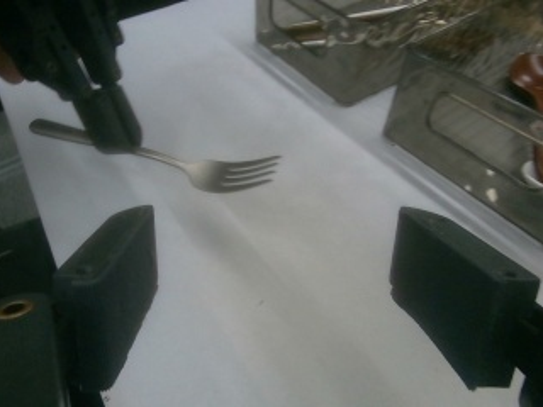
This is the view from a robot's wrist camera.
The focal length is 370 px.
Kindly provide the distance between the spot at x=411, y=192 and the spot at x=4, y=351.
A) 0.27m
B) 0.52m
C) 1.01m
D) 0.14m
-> A) 0.27m
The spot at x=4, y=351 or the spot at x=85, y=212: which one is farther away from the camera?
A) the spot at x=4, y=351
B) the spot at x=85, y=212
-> B) the spot at x=85, y=212
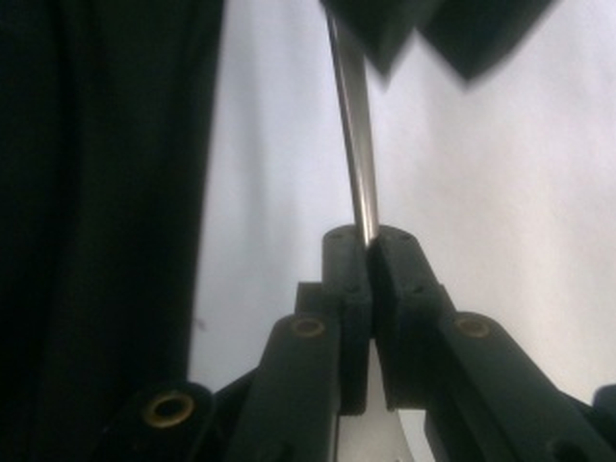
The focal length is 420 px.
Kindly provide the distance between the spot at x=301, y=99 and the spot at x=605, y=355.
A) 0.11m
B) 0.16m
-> B) 0.16m
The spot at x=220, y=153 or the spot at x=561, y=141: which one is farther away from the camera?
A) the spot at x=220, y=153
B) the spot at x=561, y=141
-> B) the spot at x=561, y=141
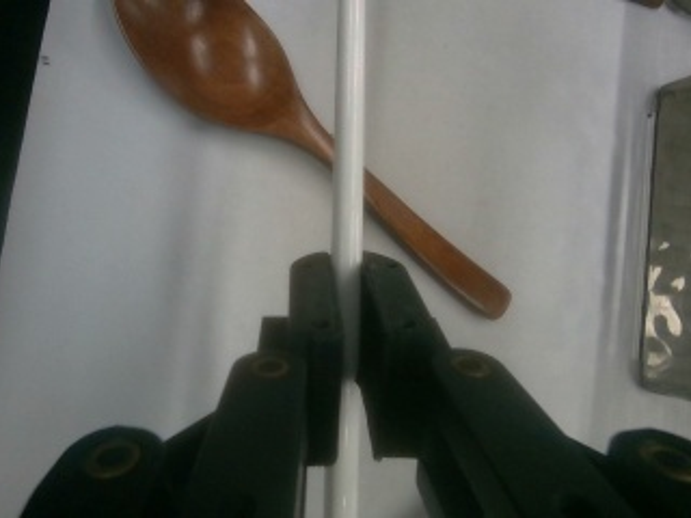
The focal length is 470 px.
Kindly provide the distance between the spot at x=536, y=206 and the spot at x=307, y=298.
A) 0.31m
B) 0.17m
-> B) 0.17m
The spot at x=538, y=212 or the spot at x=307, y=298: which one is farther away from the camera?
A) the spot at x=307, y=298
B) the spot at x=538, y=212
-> B) the spot at x=538, y=212
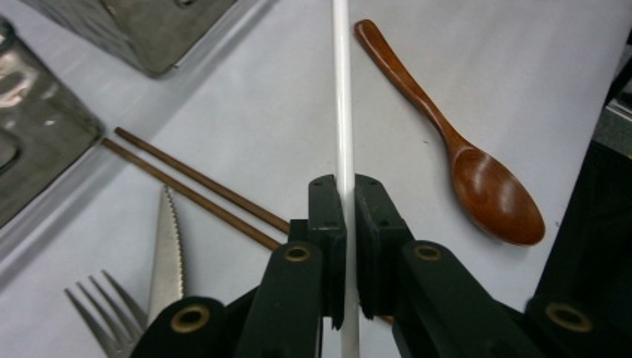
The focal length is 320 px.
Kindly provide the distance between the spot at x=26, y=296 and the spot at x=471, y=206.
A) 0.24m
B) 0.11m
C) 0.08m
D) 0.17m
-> A) 0.24m
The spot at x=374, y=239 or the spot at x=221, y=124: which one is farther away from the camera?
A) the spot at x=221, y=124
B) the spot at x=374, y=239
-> A) the spot at x=221, y=124
